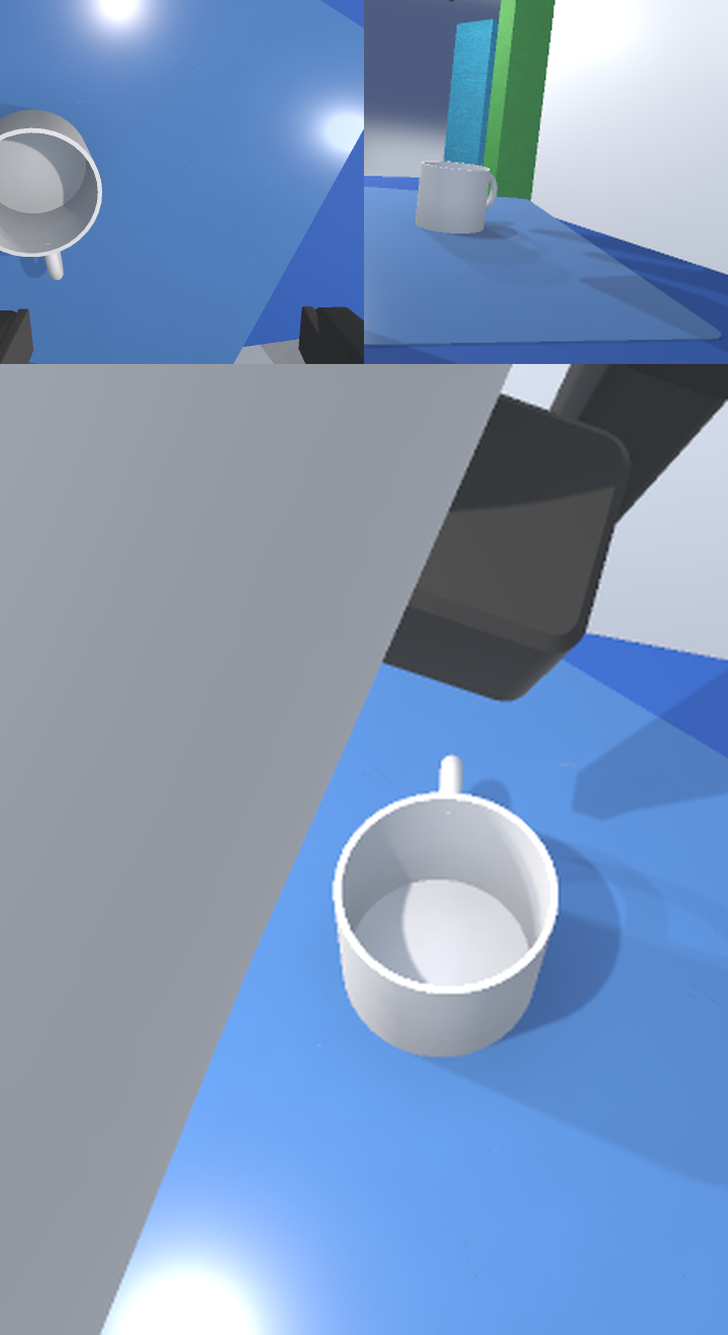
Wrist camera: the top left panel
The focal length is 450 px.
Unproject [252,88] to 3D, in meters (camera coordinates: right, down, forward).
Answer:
(0.063, -0.084, 0.410)

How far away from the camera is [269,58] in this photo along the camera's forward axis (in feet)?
1.33

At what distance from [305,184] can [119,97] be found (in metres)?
0.21

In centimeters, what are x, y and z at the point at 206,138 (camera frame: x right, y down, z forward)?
(2.2, -3.9, 41.2)

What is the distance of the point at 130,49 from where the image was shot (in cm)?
36.8

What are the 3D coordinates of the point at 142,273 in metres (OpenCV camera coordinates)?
(-0.037, 0.088, 0.433)

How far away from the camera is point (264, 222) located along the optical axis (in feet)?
1.50

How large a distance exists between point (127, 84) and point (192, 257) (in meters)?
0.18

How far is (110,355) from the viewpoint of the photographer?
1.473 feet

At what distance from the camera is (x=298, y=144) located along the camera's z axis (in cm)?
44.2

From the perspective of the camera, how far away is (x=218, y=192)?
0.43 m

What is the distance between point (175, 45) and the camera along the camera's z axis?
37.8 centimetres

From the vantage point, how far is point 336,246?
494mm

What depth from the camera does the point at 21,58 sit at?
0.34m

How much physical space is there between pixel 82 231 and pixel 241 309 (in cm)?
23.4
